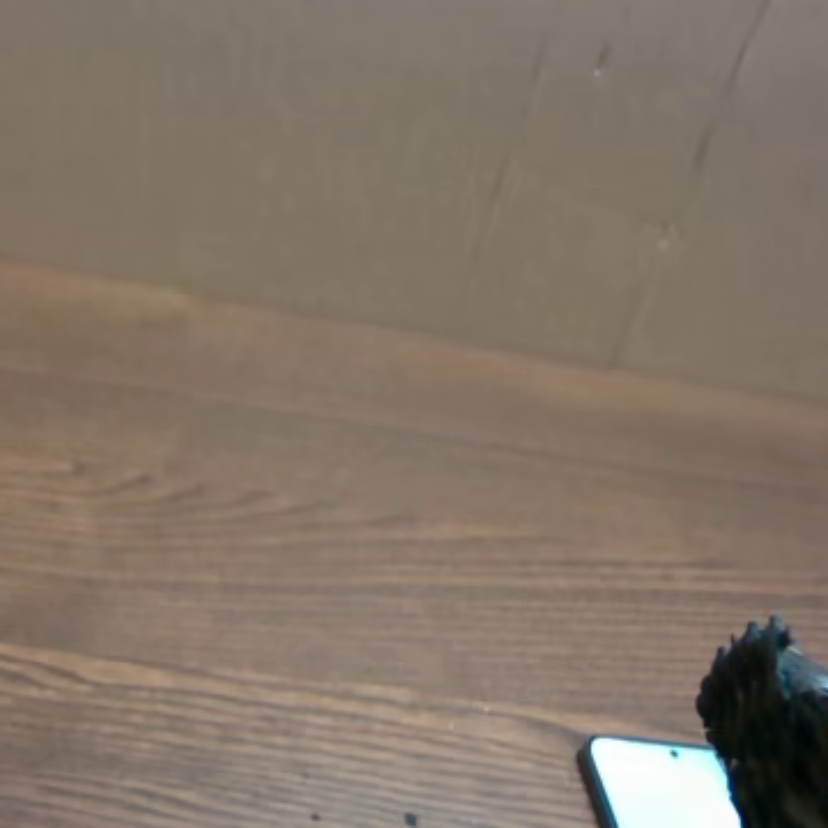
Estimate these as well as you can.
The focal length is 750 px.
What would it take, sideways and vertically, for the arm to point at the phone? Tell me briefly.

Adjust 13.4cm to the right and 17.9cm down.

How far in the gripper's pointing direction does the phone lie beyond the fingertips? Tell me briefly.

12.4cm from the fingertips.

